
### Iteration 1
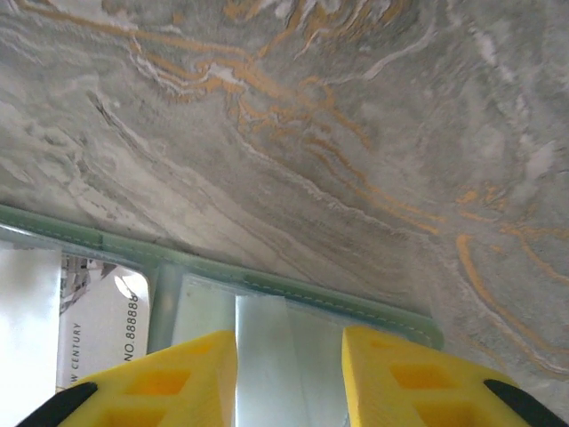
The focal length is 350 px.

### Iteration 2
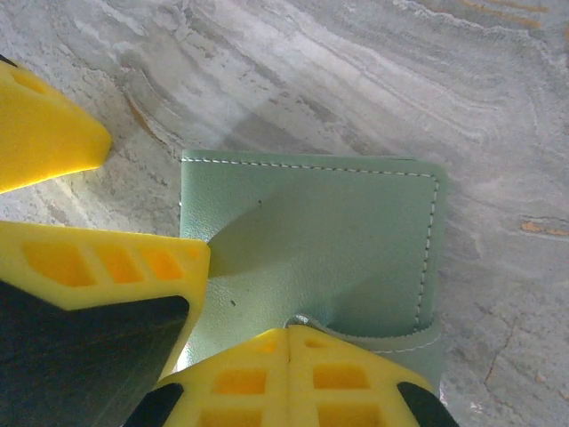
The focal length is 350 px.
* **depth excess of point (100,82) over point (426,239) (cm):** 4
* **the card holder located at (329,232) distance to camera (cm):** 9
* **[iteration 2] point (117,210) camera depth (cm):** 13
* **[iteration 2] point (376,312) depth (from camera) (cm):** 9
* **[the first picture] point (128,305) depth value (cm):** 10
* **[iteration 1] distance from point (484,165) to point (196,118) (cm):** 8
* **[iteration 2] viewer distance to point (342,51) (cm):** 10
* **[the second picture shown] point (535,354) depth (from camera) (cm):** 9
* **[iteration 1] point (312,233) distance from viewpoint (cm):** 10
